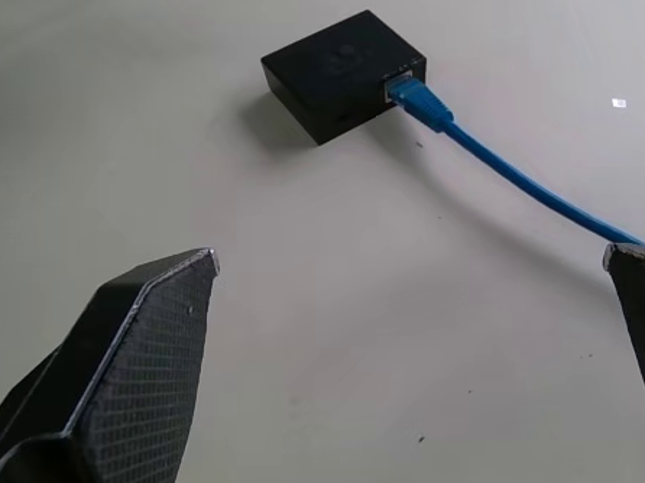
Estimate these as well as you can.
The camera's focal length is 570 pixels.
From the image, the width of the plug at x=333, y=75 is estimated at 0.055 m.
